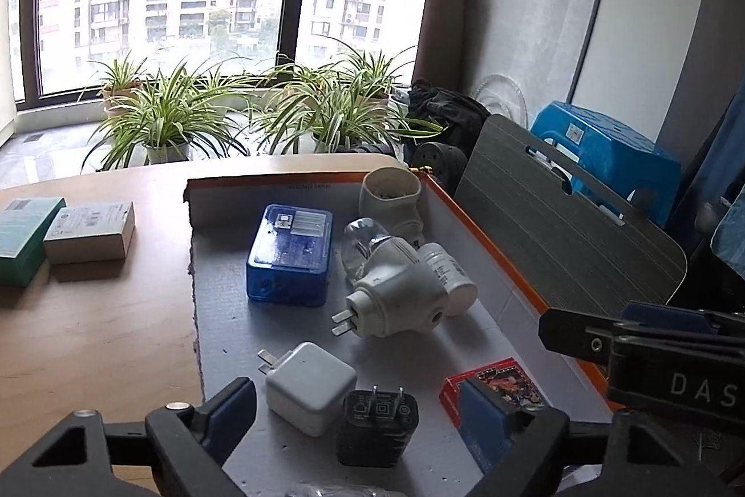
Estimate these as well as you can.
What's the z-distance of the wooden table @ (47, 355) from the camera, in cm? About 23.0 cm from the camera.
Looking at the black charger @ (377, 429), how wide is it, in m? About 0.035 m across.
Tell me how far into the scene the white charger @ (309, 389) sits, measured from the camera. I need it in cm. 21.7 cm.
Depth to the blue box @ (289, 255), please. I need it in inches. That's 11.5 in.
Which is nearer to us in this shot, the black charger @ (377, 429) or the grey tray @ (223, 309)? Should be the black charger.
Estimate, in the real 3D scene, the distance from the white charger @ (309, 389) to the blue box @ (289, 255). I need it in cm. Somewhere around 10.9 cm.
